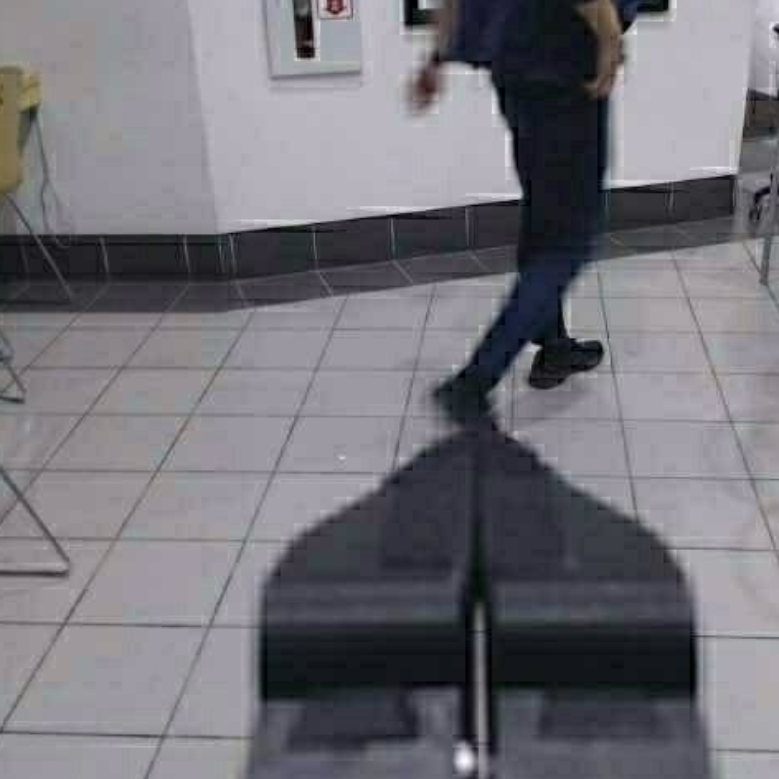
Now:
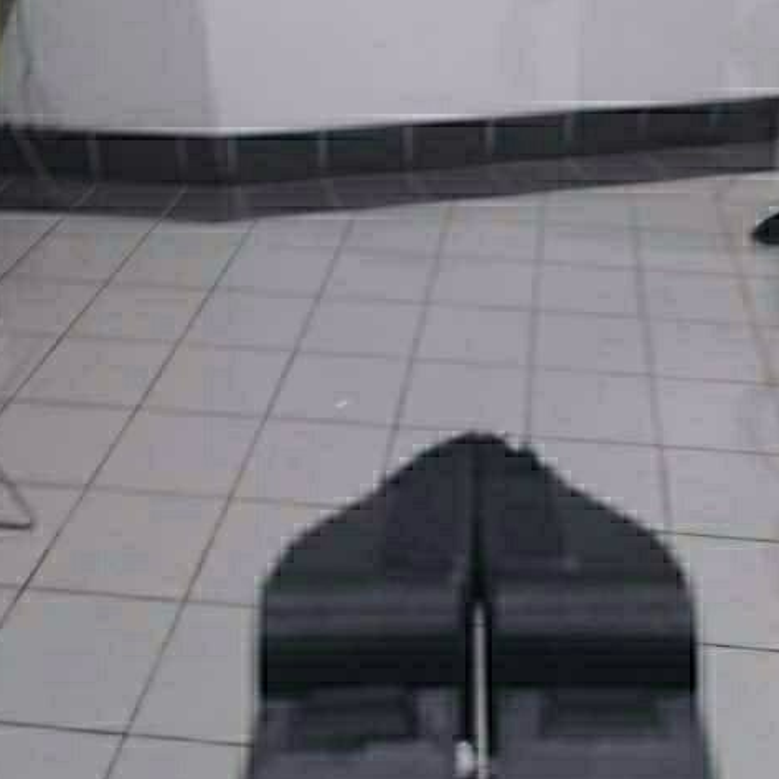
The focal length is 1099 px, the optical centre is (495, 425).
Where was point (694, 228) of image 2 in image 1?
[655, 294]
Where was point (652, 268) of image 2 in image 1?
[618, 329]
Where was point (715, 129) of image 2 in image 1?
[671, 208]
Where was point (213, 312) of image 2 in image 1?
[221, 387]
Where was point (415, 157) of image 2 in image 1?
[398, 246]
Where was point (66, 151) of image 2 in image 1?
[80, 255]
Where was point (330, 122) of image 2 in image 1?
[321, 216]
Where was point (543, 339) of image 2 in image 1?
[522, 394]
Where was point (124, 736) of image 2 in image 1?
[162, 738]
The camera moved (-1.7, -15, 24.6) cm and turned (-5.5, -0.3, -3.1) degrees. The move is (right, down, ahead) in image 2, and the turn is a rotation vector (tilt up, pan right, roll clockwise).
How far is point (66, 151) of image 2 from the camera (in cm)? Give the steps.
In image 1: (80, 255)
Lens distortion: small
With the camera's turn undone = (80, 255) rotated by (5.5, 0.3, 3.1) degrees = (91, 123)
Disparity in y = 123 - 151 = -28 px
Pixels from centre = 123 - 425 = -302 px
Depth = (focal length · move down - pixels from centre · move ahead) / disparity = (1099 · (-15) - (-302) · 24.6) / (-28) = (-16485 - (-7429.2)) / (-28) = -9055.8 / (-28) = 323.4 cm
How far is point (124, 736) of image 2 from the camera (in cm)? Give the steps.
In image 1: (162, 738)
Lens distortion: small
With the camera's turn undone = (162, 738) rotated by (5.5, 0.3, 3.1) degrees = (162, 609)
Disparity in y = 609 - 736 = -127 px
Pixels from centre = 609 - 425 = 184 px
Depth = (focal length · move down - pixels from centre · move ahead) / disparity = (1099 · (-15) - 184 · 24.6) / (-127) = (-16485 - 4526.4) / (-127) = -21011.4 / (-127) = 165.4 cm
